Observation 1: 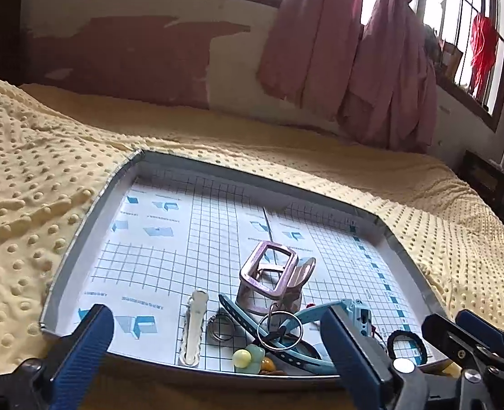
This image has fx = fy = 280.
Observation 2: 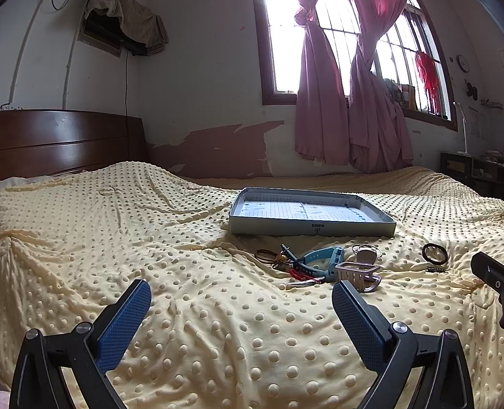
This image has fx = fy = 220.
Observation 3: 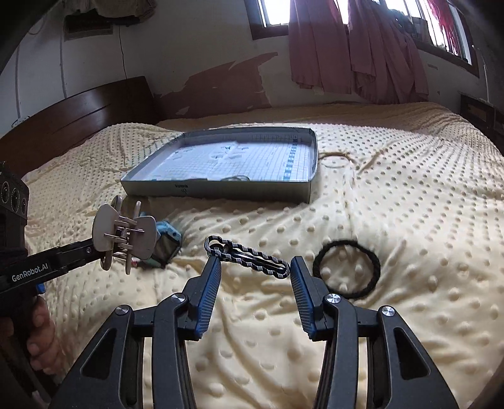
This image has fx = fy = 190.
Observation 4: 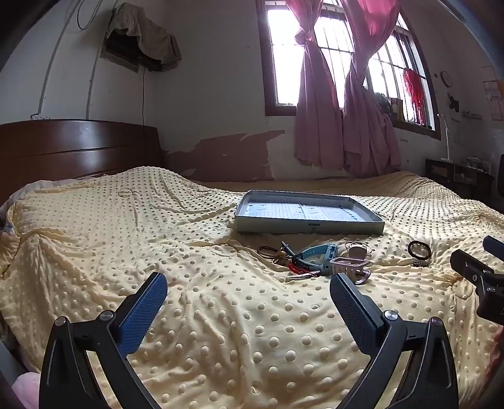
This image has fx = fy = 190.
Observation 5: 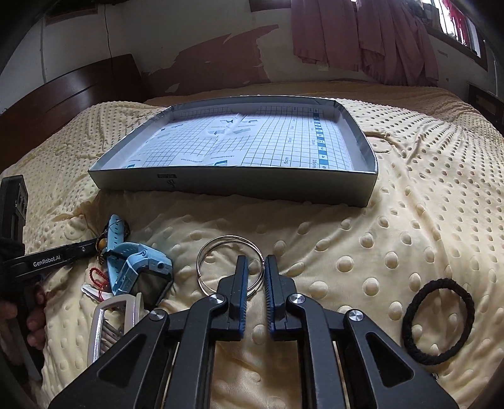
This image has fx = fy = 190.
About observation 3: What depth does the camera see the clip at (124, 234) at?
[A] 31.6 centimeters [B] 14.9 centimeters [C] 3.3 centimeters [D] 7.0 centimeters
B
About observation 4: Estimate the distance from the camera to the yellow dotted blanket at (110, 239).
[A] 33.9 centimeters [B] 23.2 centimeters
A
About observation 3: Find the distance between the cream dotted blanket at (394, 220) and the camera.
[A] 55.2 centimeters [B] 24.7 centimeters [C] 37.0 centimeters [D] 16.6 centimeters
D
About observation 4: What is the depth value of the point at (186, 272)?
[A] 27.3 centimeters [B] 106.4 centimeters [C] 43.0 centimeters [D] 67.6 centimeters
A
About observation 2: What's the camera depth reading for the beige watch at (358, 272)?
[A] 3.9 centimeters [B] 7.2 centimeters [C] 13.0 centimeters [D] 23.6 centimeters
D
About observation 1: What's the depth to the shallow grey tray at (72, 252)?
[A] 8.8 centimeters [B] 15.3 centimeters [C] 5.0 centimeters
B
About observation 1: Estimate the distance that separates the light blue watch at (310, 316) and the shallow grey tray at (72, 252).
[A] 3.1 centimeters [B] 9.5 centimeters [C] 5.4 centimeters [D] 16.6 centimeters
D
